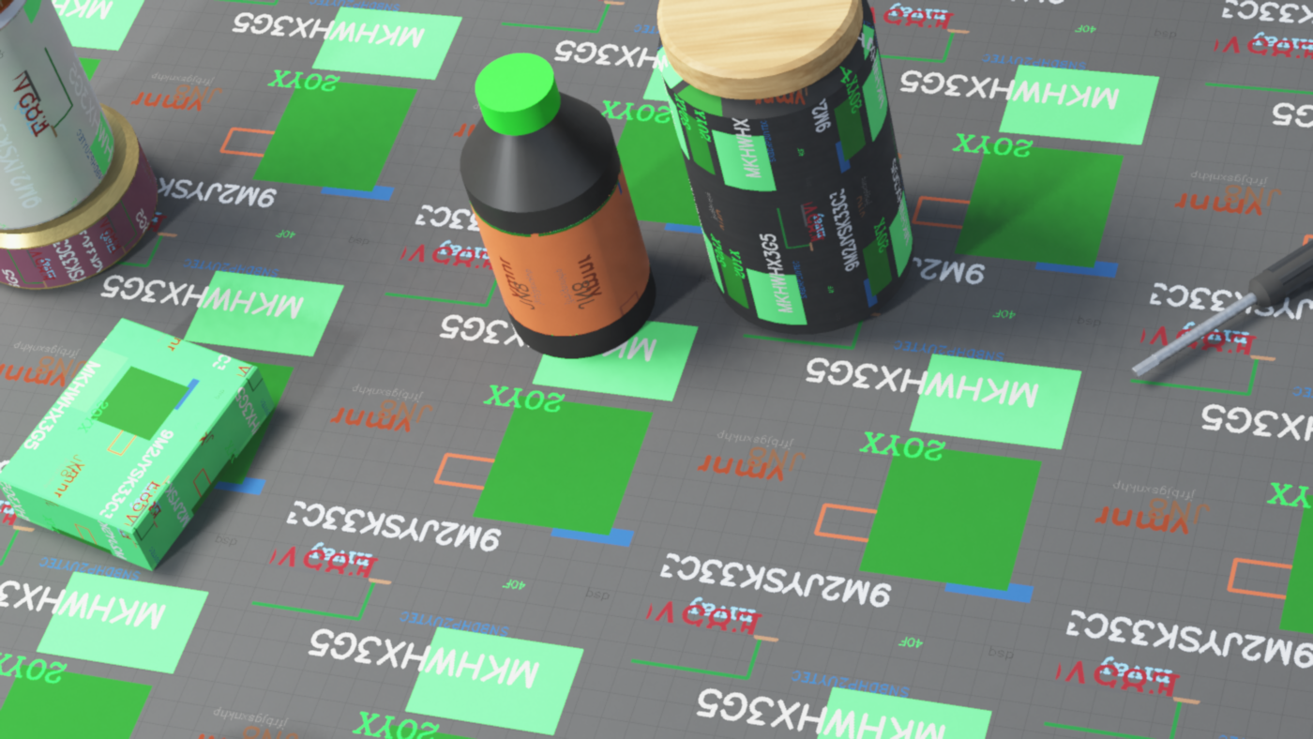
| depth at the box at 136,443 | 1.24 meters. |
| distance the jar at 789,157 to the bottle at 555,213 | 0.10 meters. |
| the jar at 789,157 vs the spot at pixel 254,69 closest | The jar at 789,157. |
